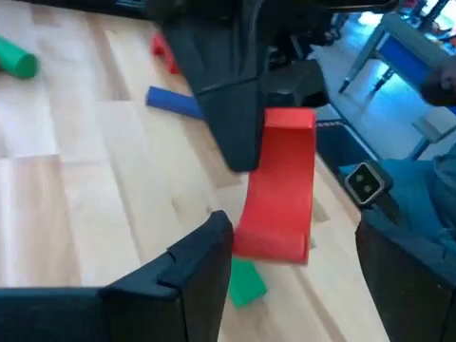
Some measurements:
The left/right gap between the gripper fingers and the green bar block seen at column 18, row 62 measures 268 mm to the left.
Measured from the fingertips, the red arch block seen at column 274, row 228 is 9 mm away.
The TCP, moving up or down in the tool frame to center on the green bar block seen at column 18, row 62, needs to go 57 mm up.
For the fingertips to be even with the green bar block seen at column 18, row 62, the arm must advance 240 mm.
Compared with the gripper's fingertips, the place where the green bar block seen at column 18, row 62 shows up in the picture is higher.
